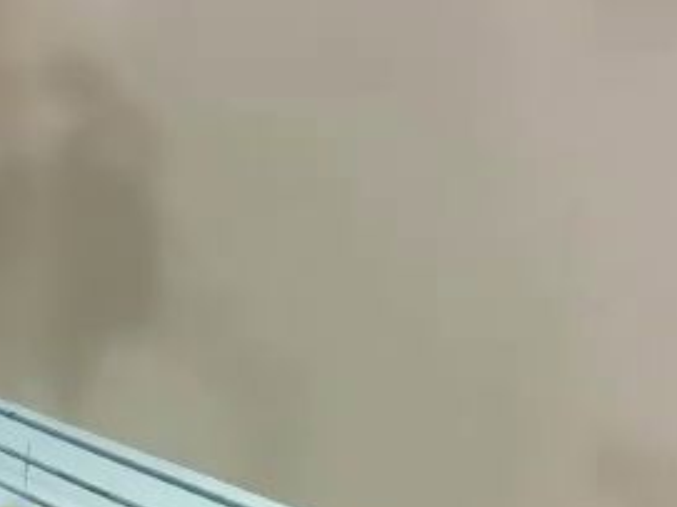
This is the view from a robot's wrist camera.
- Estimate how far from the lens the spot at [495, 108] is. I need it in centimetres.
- 34.6 cm.
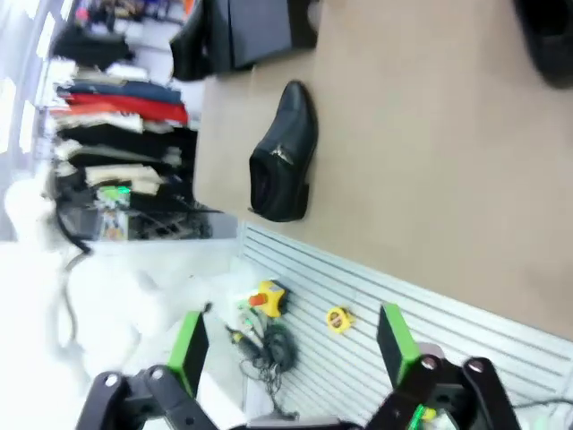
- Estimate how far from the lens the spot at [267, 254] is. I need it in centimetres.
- 95.9 cm.
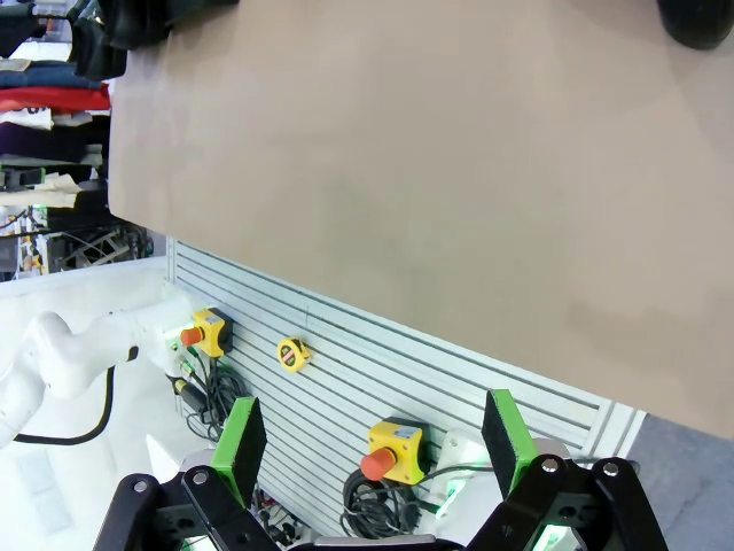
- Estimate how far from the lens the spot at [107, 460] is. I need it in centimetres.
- 182.0 cm.
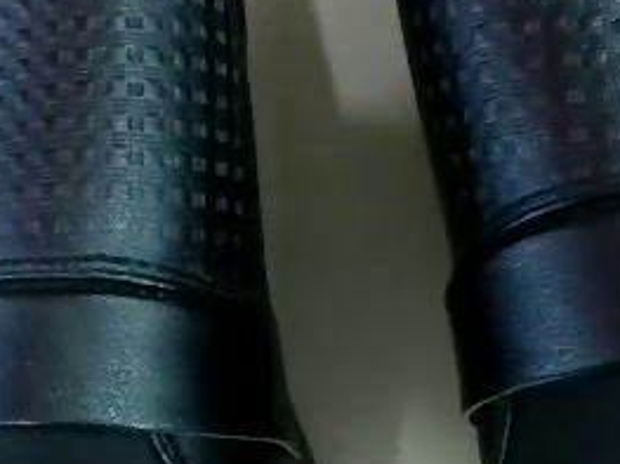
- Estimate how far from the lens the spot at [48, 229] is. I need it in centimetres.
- 14.0 cm.
